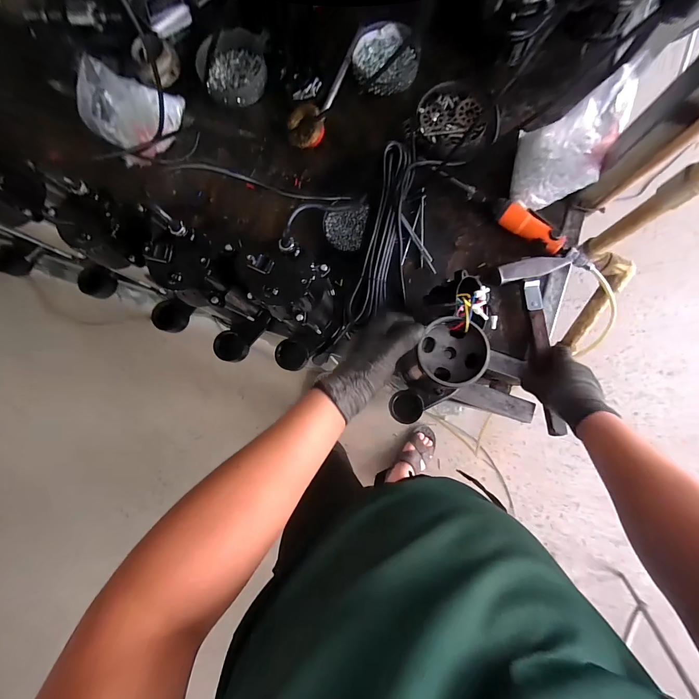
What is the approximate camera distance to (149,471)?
1.43 m

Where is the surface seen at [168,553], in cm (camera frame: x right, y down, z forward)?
(-13.9, 15.7, 26.3)

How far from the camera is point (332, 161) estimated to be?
0.68 m

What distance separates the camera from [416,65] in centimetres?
68.7

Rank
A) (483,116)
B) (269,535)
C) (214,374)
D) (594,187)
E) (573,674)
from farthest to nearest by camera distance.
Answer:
(214,374) > (483,116) > (594,187) > (269,535) > (573,674)

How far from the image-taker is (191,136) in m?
0.70

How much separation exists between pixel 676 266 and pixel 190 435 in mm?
2158

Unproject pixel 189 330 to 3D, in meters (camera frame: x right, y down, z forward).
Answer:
(-0.630, -0.075, 1.347)

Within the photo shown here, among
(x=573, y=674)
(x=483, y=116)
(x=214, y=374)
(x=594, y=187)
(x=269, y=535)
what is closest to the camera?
(x=573, y=674)

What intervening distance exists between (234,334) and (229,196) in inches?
11.06

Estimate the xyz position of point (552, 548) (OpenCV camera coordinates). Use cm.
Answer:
(77.9, 76.7, 131.4)

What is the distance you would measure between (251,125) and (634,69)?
0.65 m

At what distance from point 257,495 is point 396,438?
3.679 feet

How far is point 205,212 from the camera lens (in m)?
0.67

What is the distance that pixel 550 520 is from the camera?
4.304 feet

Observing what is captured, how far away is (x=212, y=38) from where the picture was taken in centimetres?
70.1

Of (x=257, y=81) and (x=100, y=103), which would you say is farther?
(x=257, y=81)

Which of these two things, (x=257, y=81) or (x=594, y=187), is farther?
(x=257, y=81)

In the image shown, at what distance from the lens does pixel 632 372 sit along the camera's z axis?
1359 mm

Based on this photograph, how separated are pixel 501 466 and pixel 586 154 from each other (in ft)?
3.75

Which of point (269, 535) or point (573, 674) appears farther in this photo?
point (269, 535)

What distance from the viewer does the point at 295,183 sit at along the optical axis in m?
0.68

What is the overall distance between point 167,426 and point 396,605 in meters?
1.43
